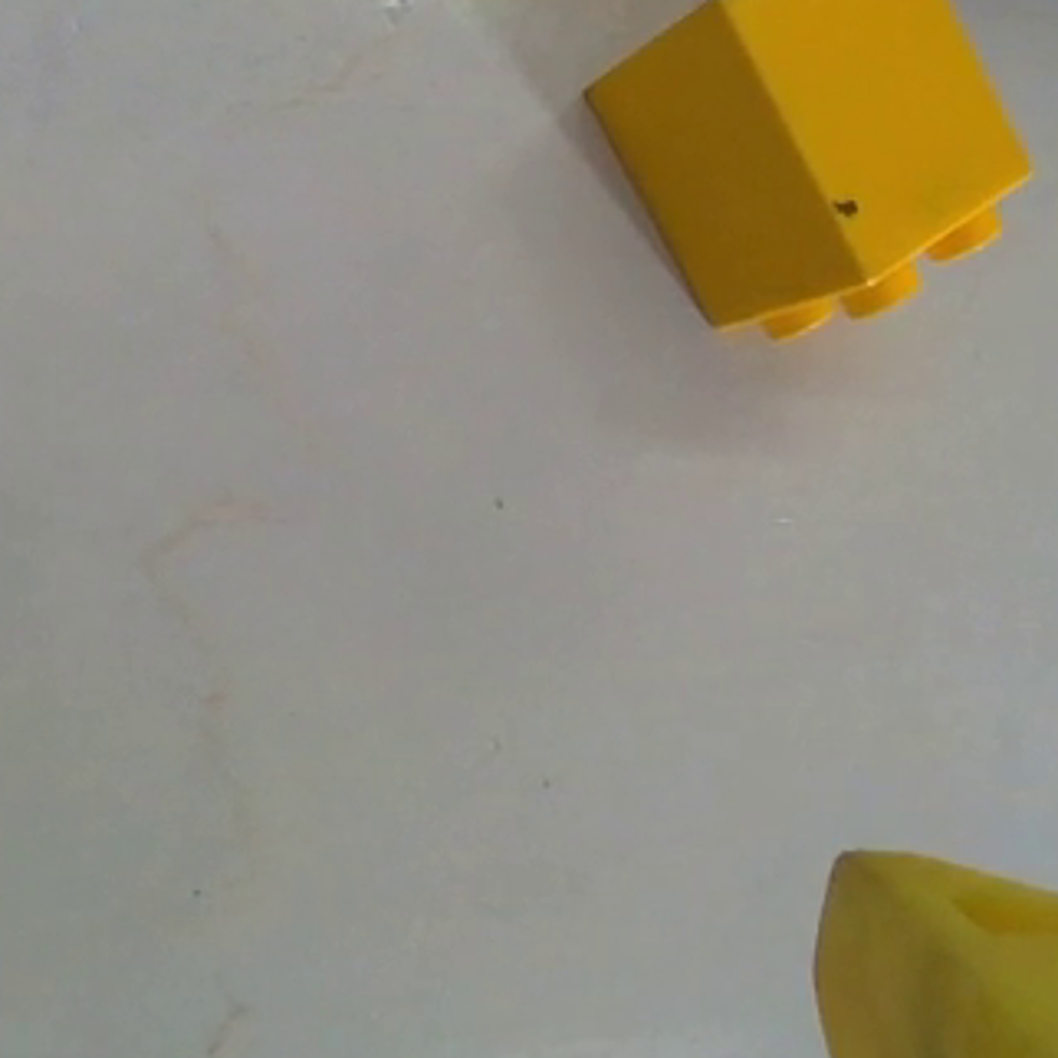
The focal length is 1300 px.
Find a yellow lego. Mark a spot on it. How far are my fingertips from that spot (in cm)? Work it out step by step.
Where the fingertips would meet: pixel (394, 922), depth ≈ 9.4 cm
Yellow lego: pixel (813, 139), depth ≈ 14.9 cm
Ahead = object depth − fingertip depth = 14.9 − 9.4 = 5.5 cm
Right of the fingertips ≈ 4.9 cm
Down from the fingertips ≈ -7.0 cm
Distance = √(ahead² + right² + down²) = √(5.5² + 4.9² + (-7.0)²) = 10.2 cm
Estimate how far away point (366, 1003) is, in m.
0.153
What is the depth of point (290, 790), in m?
0.152
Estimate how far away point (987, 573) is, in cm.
19.1
